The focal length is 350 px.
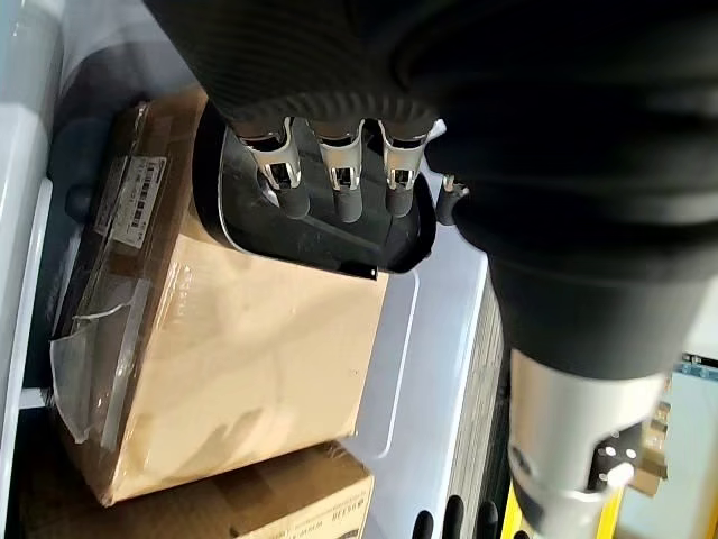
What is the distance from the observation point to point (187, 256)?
0.27 m

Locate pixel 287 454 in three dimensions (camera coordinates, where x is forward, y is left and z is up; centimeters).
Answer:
(42.6, 9.6, -19.9)

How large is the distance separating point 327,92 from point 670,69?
0.06 meters

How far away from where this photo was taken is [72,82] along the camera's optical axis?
351mm

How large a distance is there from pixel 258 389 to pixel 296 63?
317 mm

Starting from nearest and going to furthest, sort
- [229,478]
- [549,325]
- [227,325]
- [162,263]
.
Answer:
1. [549,325]
2. [162,263]
3. [227,325]
4. [229,478]

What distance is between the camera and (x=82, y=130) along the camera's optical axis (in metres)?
0.38

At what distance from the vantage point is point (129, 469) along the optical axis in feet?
0.88

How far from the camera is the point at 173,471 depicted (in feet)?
0.96

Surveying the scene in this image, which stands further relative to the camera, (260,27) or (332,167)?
(332,167)

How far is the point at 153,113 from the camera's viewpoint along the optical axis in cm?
31.2

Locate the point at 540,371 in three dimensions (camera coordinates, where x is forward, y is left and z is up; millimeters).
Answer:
(65, -32, -15)

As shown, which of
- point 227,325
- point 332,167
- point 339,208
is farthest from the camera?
point 227,325

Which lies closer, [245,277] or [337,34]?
[337,34]

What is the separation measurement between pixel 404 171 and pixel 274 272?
0.660 feet

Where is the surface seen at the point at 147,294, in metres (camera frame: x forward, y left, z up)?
(0.267, 0.166, -0.004)

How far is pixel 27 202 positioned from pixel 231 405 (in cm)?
22.0

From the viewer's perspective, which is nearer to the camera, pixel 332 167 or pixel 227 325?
pixel 332 167

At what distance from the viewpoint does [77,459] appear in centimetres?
29.1

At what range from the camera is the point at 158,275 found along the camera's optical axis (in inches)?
10.38

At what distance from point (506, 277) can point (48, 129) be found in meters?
0.23

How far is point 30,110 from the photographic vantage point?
0.491 feet

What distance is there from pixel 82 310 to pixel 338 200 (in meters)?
0.28
